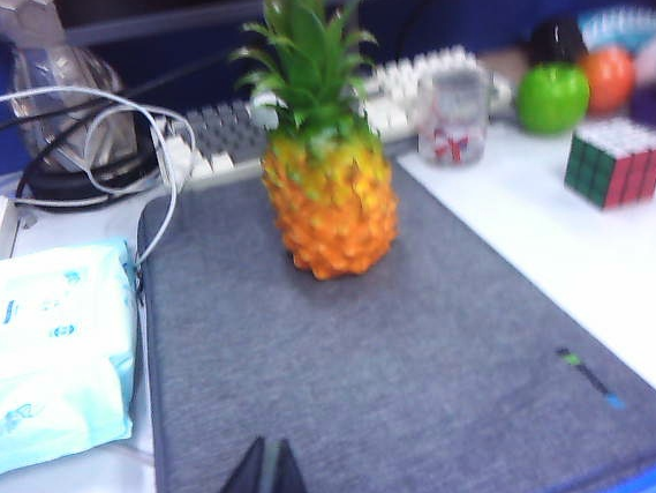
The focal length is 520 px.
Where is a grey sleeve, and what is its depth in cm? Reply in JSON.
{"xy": [405, 363], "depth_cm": 32.9}
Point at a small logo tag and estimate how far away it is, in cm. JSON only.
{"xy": [589, 378], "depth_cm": 30.4}
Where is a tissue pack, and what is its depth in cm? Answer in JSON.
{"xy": [30, 357], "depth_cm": 32.2}
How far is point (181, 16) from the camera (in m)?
0.52
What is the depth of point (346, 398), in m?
0.31
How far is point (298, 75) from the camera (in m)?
0.34
